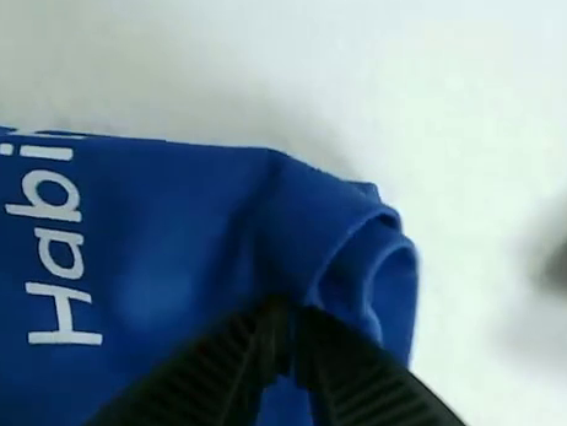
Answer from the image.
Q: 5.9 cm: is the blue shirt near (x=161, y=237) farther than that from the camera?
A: yes
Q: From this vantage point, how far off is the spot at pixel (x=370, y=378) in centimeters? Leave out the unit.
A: 9.9
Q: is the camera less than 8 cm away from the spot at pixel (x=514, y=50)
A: no
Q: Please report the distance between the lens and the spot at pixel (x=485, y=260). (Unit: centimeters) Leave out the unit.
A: 15.0
